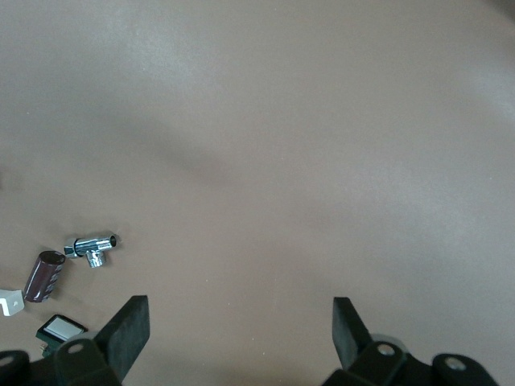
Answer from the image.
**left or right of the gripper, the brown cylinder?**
Left.

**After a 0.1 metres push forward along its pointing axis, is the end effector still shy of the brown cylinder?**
Yes.

